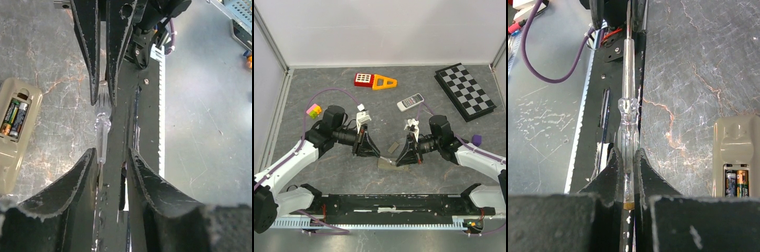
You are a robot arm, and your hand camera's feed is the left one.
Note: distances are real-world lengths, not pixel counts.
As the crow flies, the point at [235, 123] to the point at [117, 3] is 53.9 centimeters.
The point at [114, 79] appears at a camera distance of 19.9 centimeters.
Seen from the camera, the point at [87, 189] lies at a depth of 8.9 centimeters.
